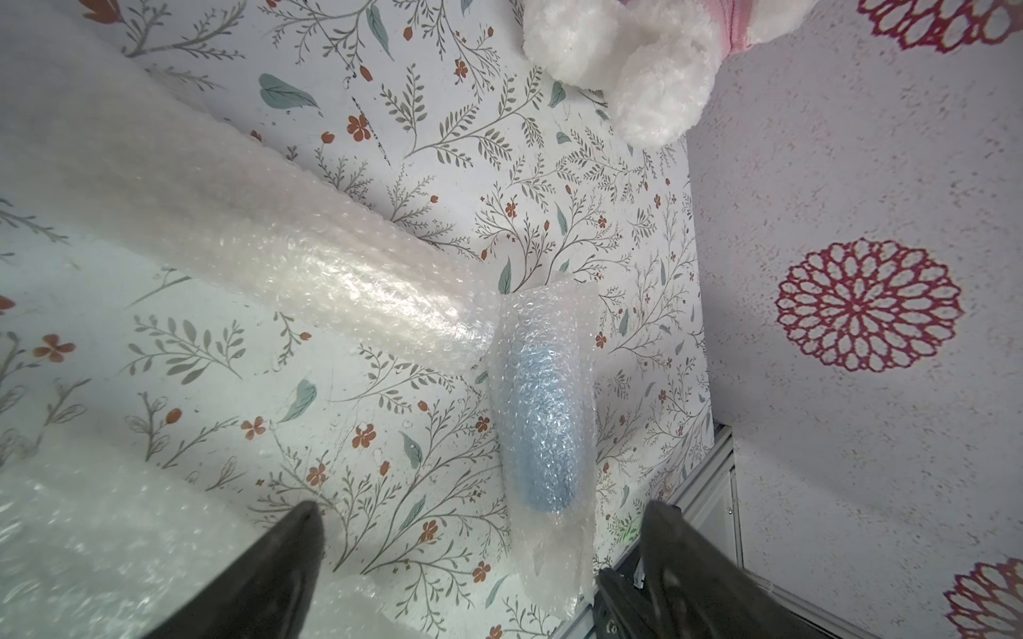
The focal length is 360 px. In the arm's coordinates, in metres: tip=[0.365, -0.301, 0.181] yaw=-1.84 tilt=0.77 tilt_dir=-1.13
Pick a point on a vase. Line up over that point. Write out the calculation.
Vase: at (538, 421)
Going straight down, the gripper lands at: (330, 399)
Gap right in the image ≈ 0.158 m
Gap up in the image ≈ -0.033 m
Image right, in the arm's axes = (cos(yaw), sin(yaw)) = (cos(-1.84), sin(-1.84)) = (-0.266, -0.964)
Image up, in the arm's axes = (-sin(yaw), cos(yaw)) = (0.964, -0.266)
Move = gap right * image right + gap up * image up = 0.158 * (-0.266, -0.964) + (-0.033) * (0.964, -0.266) = (-0.074, -0.144) m
Goal = tip + move = (0.365, -0.301) + (-0.074, -0.144) = (0.291, -0.445) m
Distance to move = sqrt((-0.074)^2 + (-0.144)^2) = 0.162 m
Lined up to begin with (within 0.02 m)? 0.162 >= 0.02, so no
